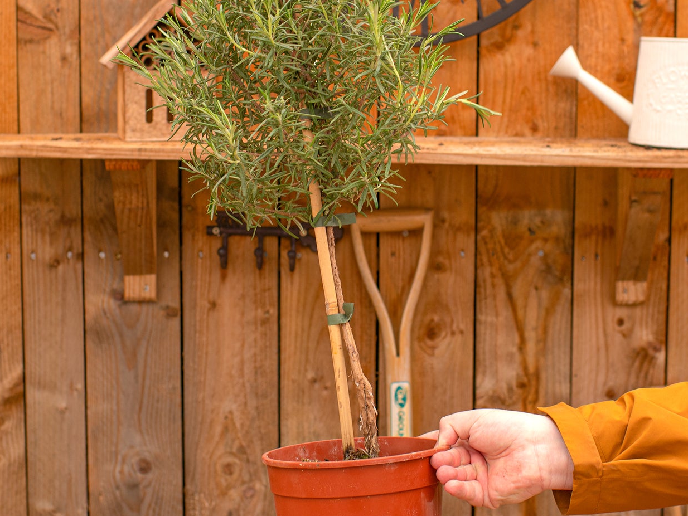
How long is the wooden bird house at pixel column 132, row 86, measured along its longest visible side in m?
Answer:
0.18 m
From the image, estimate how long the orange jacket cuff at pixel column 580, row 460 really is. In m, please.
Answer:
0.12 m
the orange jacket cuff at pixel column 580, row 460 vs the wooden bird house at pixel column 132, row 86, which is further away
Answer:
the wooden bird house
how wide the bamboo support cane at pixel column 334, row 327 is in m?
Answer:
0.01 m
